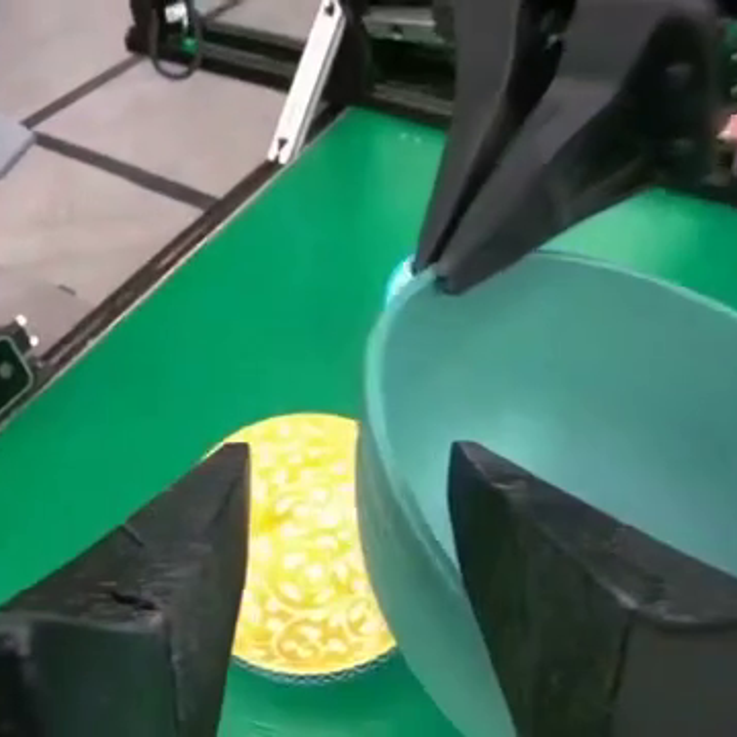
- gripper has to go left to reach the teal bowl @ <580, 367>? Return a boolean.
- False
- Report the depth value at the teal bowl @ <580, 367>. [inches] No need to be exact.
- The teal bowl @ <580, 367> sits about 7 inches away.
